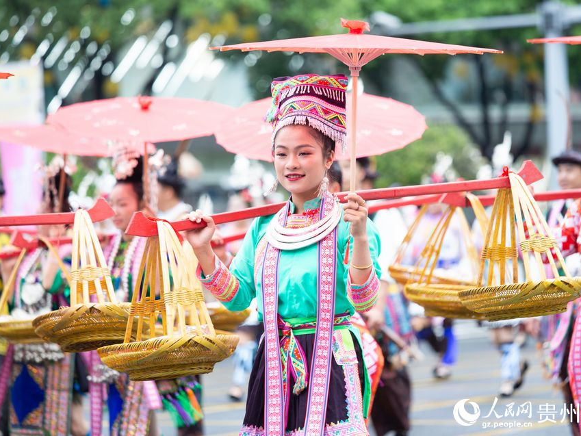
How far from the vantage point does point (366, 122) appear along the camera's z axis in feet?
36.1

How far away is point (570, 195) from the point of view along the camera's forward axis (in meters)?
10.1

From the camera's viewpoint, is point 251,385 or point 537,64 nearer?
point 251,385

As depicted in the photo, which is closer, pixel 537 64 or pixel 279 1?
pixel 279 1

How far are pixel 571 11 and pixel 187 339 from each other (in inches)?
919

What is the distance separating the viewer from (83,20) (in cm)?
3963

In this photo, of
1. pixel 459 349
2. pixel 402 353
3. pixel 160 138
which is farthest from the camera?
pixel 459 349

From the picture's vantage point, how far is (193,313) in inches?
307

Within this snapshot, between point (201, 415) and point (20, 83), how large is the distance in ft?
39.2

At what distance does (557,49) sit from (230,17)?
1251 centimetres

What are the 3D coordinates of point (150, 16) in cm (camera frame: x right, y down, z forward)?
(-303, -435, 4475)

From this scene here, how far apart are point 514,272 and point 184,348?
6.36 ft

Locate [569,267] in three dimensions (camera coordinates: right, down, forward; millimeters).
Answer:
(1867, 334, 13834)

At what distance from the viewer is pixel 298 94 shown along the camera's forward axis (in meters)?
7.90

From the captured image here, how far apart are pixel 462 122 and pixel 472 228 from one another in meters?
32.9

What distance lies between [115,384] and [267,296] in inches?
163

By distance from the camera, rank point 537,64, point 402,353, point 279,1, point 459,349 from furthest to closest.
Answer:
point 537,64 → point 279,1 → point 459,349 → point 402,353

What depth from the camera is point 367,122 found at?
11.0 metres

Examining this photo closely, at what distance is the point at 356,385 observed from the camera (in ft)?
26.2

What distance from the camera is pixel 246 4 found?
42.2m

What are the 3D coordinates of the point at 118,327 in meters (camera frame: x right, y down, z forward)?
(-0.70, 0.45, 8.47)

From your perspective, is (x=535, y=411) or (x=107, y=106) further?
(x=535, y=411)

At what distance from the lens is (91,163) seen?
94.8 feet
